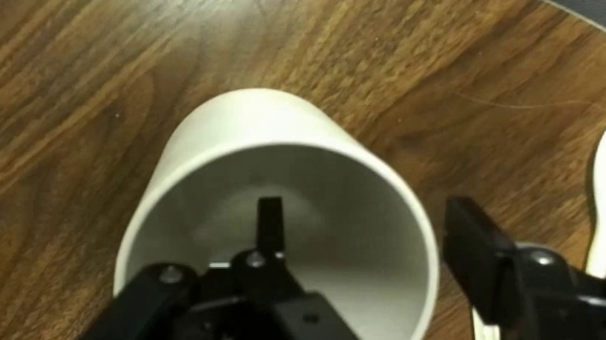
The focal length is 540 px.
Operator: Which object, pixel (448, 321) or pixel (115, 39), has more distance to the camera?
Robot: pixel (448, 321)
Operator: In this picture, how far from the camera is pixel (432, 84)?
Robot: 0.234 m
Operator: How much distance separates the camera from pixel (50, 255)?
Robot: 0.233 m
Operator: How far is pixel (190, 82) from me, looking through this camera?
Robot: 0.220 m
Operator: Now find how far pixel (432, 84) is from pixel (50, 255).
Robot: 0.181 m
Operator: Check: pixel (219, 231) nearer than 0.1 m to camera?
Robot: nope
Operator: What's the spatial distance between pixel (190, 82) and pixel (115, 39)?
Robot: 0.034 m
